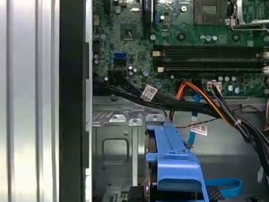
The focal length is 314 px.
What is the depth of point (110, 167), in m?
0.43
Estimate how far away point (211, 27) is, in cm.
42.9
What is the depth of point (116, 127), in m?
0.43
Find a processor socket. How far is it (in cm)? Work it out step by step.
Location: (221, 8)
Edge pixels: (193, 9), (226, 9)
Size in pixels = 226 - 193 = 33 px
Actual size: about 4.4 cm
Depth = focal length * actual size / size in pixels = 314 * 4.4 / 33 = 41.9 cm
